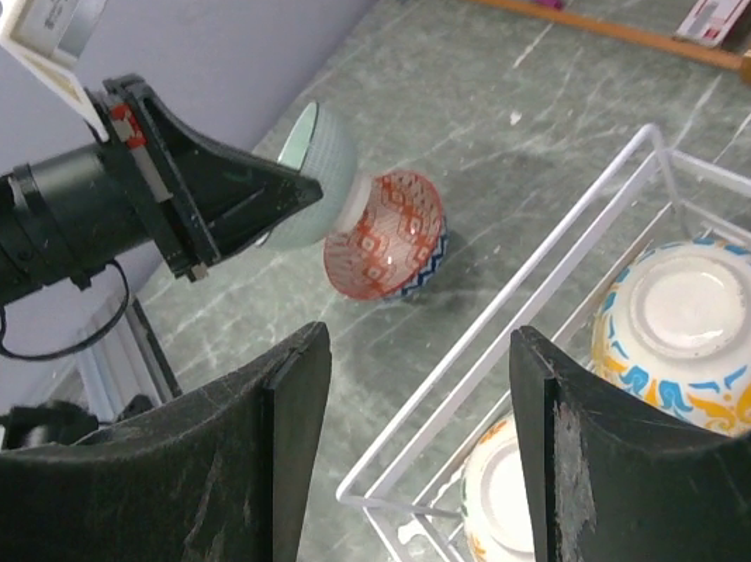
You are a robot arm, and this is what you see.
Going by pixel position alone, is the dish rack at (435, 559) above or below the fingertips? In the image, the dish rack at (435, 559) is below the fingertips.
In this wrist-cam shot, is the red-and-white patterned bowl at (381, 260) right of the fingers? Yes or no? No.
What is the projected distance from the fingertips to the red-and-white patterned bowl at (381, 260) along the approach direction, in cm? Measured along the approach axis, the fingertips are short of the red-and-white patterned bowl at (381, 260) by 23.5 centimetres.
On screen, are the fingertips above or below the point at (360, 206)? In the 2D image, the fingertips are below the point at (360, 206).
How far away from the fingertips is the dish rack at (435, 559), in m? The straight-line distance between the gripper tips and the dish rack at (435, 559) is 0.300 metres.
